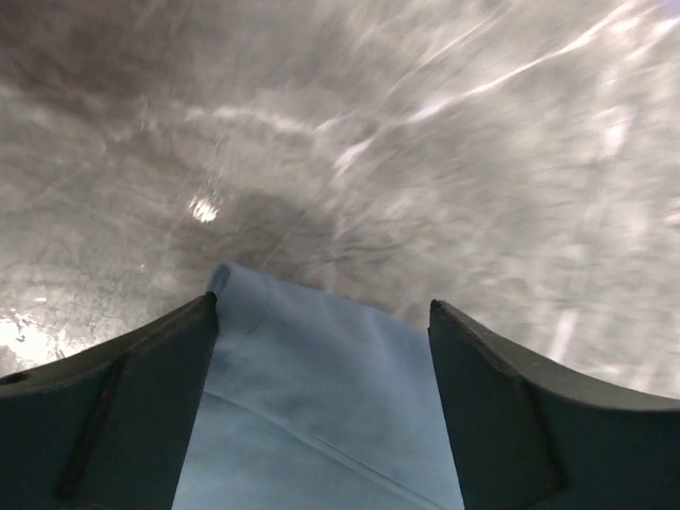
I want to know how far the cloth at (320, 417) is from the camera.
17.9cm from the camera.
